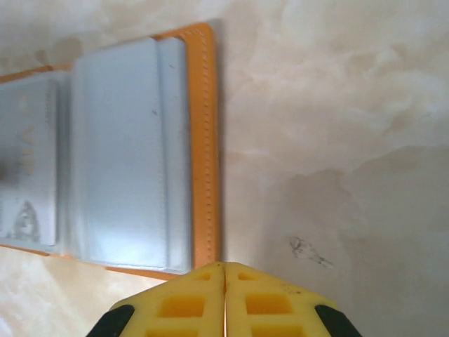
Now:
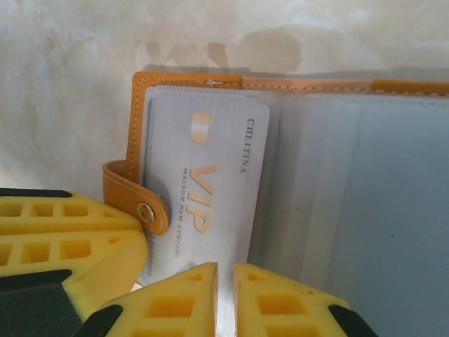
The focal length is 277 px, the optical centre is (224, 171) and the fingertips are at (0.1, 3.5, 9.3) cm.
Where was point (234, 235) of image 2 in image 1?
[48, 170]
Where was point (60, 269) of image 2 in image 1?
out of view
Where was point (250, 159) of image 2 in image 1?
[49, 113]
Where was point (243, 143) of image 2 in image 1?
[45, 105]
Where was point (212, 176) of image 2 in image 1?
[31, 132]
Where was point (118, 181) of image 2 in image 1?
out of view
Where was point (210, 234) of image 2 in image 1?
[35, 175]
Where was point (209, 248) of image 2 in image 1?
[36, 186]
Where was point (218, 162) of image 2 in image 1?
[34, 122]
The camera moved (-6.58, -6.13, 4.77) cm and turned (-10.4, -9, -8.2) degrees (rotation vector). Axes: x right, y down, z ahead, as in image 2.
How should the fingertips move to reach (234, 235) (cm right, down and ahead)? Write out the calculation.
Same point in image 1: (48, 170)
Lens distortion: small
Without the rotation = (48, 170) rotated by (10.4, 9, 8.2) degrees = (106, 100)
Disparity in y = 100 - 235 = -135 px
Pixels from centre = 100 - 171 = -71 px
Depth = (focal length * move down - pixels from centre * move ahead) / disparity = (277 * (-6.13) - (-71) * 4.77) / (-135) = (-1698.01 - (-338.67)) / (-135) = -1359.34 / (-135) = 10.1 cm
Right of the camera = (x - centre x) * depth / focal length = (234 - 224) * 10.1 / 277 = 0.4 cm
Down from the camera = (y - centre y) * depth / focal length = (235 - 171) * 10.1 / 277 = 2.3 cm
Offset = (right, down, depth) - fingertips = (0.4, 2.3, 10.1) - (0.1, 3.5, 9.3) = (0.3, -1.2, 0.8) cm
Between the fingers? maybe
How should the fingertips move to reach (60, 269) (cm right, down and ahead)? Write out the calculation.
Same point in image 1: out of view, so can't triangulate
Estimated depth: about 8.8 cm
Right of the camera = (x - centre x) * depth / focal length = (60 - 224) * 8.8 / 277 = -5.2 cm
Down from the camera = (y - centre y) * depth / focal length = (269 - 171) * 8.8 / 277 = 3.1 cm
Offset = (right, down, depth) - fingertips = (-5.2, 3.1, 8.8) - (0.1, 3.5, 9.3) = (-5.3, -0.4, -0.5) cm
Between the fingers? no
